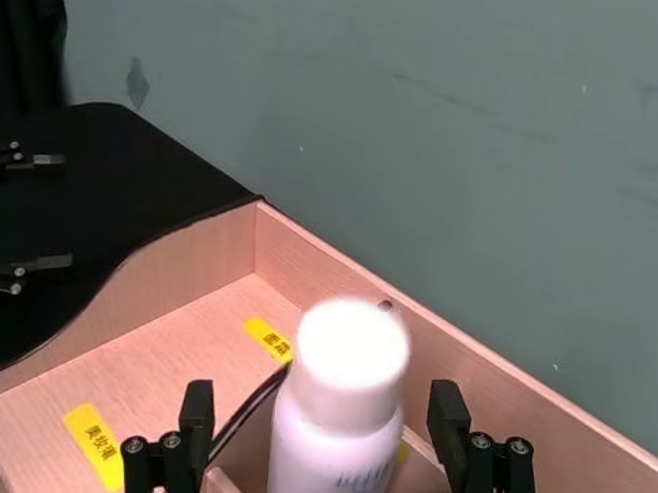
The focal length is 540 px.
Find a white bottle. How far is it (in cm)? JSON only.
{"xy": [338, 416], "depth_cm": 15.7}
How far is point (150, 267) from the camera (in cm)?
28.9
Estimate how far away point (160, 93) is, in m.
0.713
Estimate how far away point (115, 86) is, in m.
0.806
